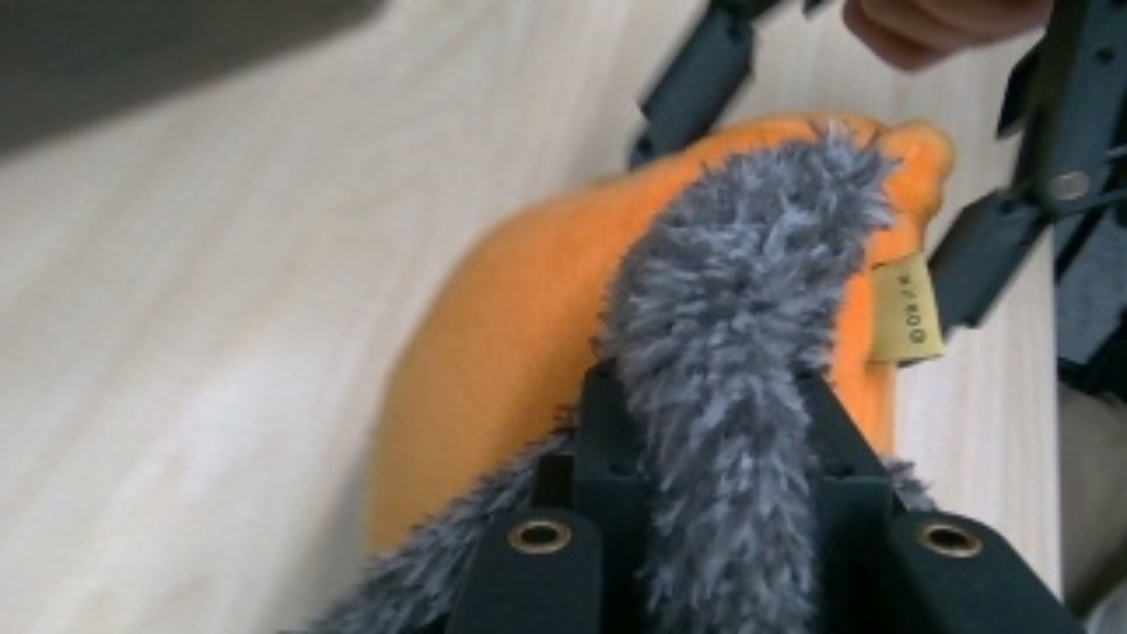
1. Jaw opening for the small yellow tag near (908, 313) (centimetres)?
1.0 centimetres
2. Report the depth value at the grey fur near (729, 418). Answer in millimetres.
78 millimetres
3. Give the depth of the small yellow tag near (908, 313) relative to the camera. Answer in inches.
5.0 inches
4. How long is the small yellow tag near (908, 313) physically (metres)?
0.017 metres
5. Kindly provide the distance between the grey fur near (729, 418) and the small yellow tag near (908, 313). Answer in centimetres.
6.3 centimetres
